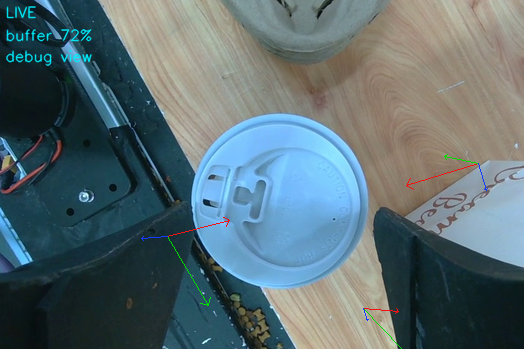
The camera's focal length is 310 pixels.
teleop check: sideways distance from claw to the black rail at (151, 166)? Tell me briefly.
Roughly 11.8 centimeters left.

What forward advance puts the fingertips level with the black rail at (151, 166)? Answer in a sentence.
I'd say 9.3 centimeters.

